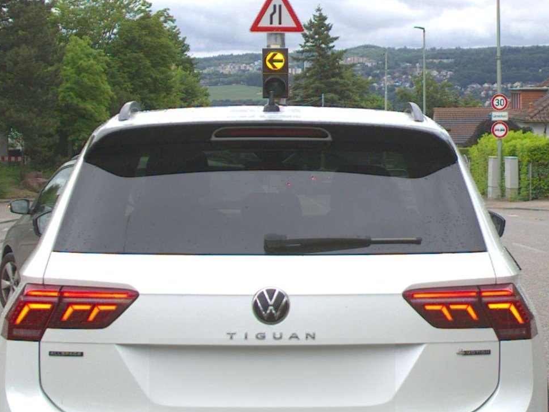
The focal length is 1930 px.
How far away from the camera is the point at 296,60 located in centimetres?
2840

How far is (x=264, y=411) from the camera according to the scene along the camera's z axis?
5.52 metres

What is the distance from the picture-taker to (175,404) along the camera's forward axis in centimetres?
554

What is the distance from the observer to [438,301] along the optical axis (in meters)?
5.57
